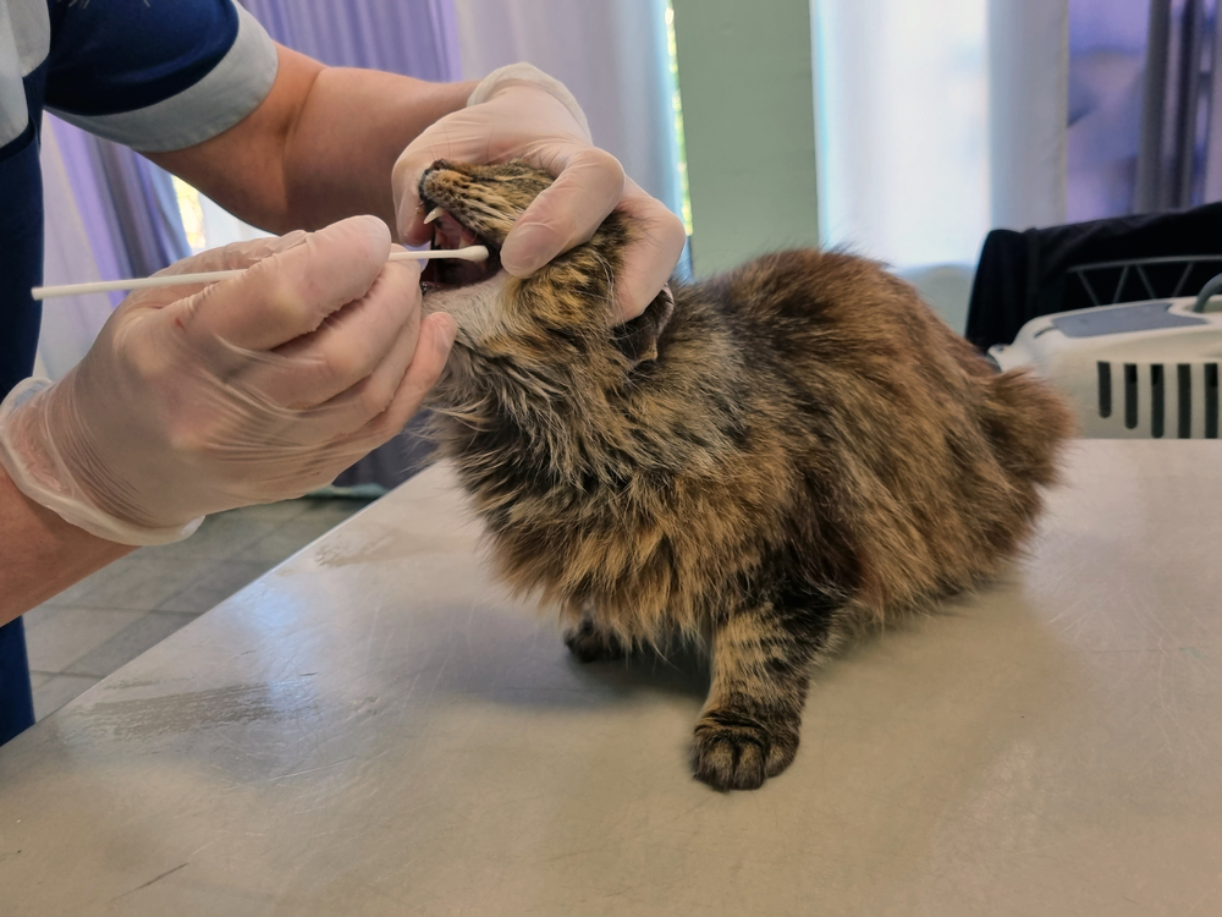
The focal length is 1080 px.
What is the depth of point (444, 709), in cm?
41.4
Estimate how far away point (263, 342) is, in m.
0.328
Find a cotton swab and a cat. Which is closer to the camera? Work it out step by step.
Cotton swab: pixel (225, 275), depth ≈ 33.8 cm
Cat: pixel (724, 454), depth ≈ 39.7 cm
Compare the depths: 33.8 < 39.7
Closer to the camera: cotton swab
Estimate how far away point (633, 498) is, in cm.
39.6
